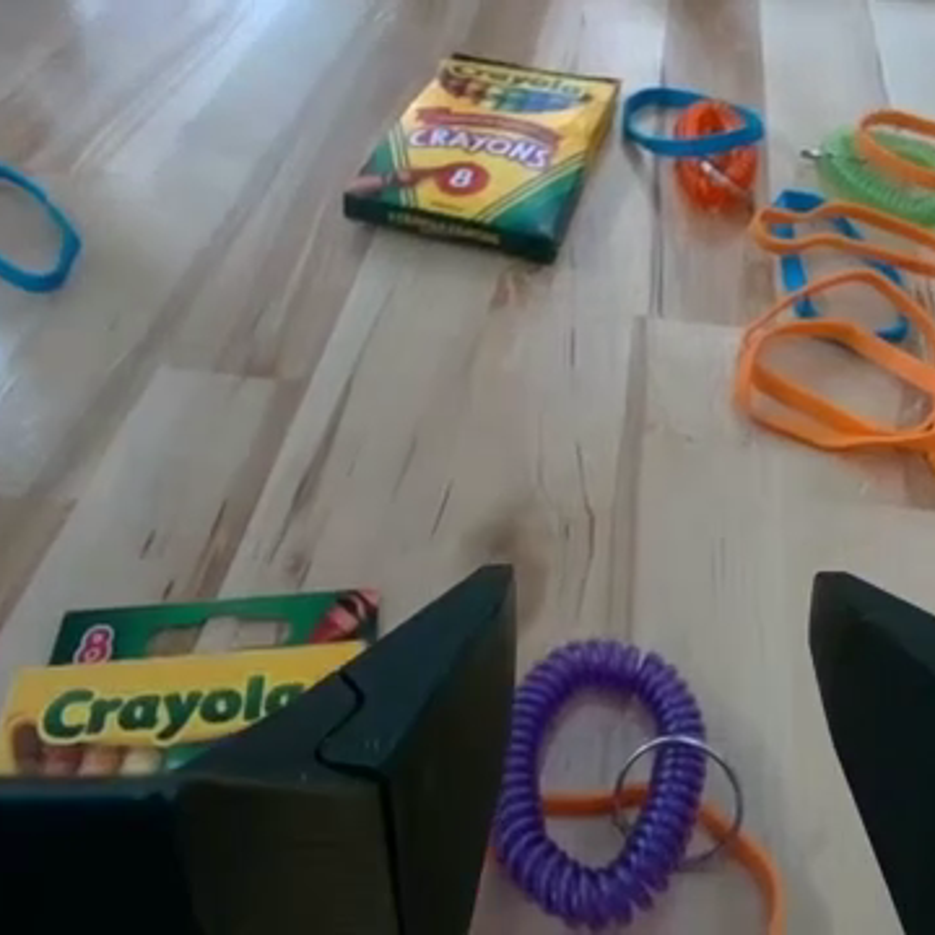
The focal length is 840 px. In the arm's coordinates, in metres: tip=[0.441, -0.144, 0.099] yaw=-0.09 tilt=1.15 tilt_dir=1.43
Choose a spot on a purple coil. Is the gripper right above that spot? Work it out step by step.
Purple coil: pixel (590, 777)
Where the gripper would land: (602, 844)
Error right in the image ≈ -0.002 m
Error up in the image ≈ 0.013 m
Image right, in the arm's axes = (cos(yaw), sin(yaw)) = (cos(-0.09), sin(-0.09)) = (0.996, -0.090)
Image up, in the arm's axes = (-sin(yaw), cos(yaw)) = (0.090, 0.996)
Move = error right × image right + error up × image up = -0.002 × (0.996, -0.090) + 0.013 × (0.090, 0.996) = (-0.001, 0.013) m
Goal = tip + move = (0.441, -0.144) + (-0.001, 0.013) = (0.440, -0.131) m
Length of the move = √((-0.001)² + 0.013²) = 0.013 m
Lined up (within 0.02 m)? 0.013 < 0.02, so yes
